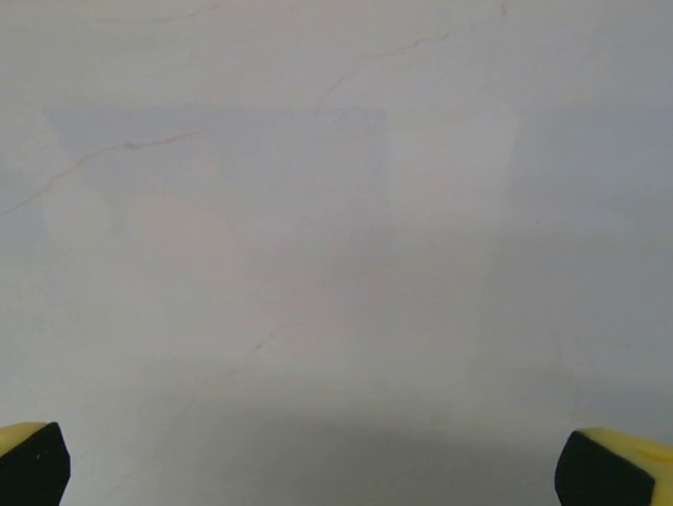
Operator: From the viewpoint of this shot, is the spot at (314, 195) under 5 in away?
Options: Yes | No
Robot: No
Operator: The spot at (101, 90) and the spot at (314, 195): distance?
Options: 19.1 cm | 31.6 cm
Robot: 19.1 cm
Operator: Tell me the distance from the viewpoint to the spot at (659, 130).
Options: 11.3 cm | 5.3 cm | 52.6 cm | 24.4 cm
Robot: 24.4 cm
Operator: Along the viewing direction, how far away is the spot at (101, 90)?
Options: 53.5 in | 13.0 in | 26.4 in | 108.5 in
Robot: 13.0 in
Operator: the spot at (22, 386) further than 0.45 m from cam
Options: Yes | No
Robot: No
